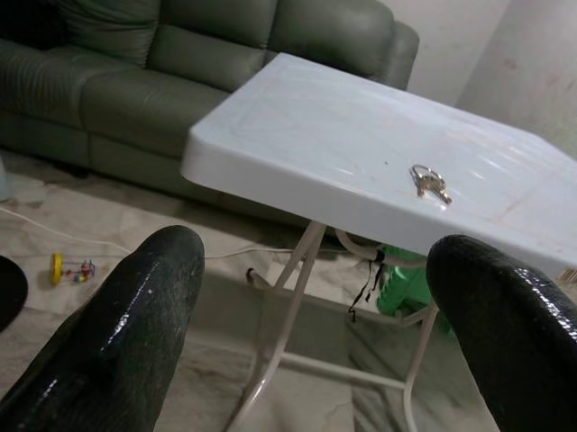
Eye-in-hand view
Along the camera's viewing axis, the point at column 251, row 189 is 34.2 cm out.
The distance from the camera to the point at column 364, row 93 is 80.7 cm.
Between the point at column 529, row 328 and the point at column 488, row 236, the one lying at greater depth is the point at column 488, row 236.
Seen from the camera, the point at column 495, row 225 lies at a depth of 36.9 cm.
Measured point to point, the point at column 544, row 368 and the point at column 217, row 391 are 96.4 cm apart.
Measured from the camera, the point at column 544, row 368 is 6.2 cm away.
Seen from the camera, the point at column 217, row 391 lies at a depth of 90.3 cm.
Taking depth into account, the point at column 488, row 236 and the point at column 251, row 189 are 23.0 cm apart.
